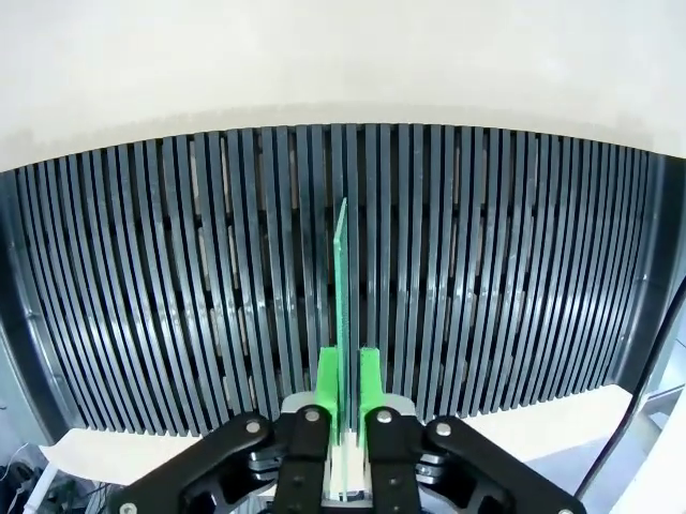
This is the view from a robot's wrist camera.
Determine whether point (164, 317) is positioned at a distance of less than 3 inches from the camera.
No
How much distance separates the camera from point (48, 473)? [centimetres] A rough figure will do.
The depth is 106 centimetres.
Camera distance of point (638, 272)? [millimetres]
About 210 millimetres from the camera.
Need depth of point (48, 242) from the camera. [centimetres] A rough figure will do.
It's roughly 17 centimetres from the lens.
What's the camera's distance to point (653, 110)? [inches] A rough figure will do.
Close to 8 inches.
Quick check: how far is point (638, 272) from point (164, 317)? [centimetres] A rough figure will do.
Roughly 30 centimetres in a straight line.
